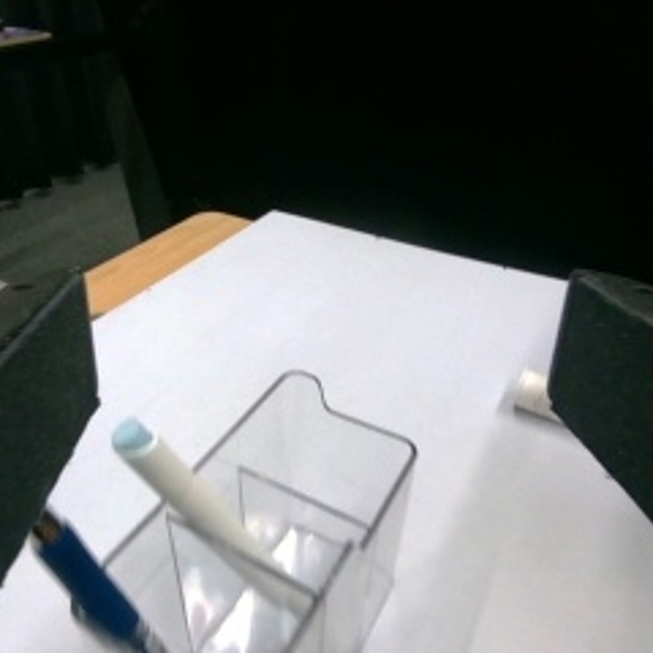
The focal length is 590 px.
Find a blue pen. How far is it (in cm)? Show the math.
Position in the image: (104, 613)
Opposite edges: (75, 605), (109, 578)
Size in pixels = √((109 - 75)² + (605 - 578)²) = 43 px
Physical size ≈ 1.1 cm
Depth = focal length · physical size / size in pixels = 590 · 1.1 / 43 = 15.1 cm
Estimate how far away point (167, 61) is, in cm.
111.0
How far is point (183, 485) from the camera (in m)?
0.189
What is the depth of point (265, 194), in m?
1.109
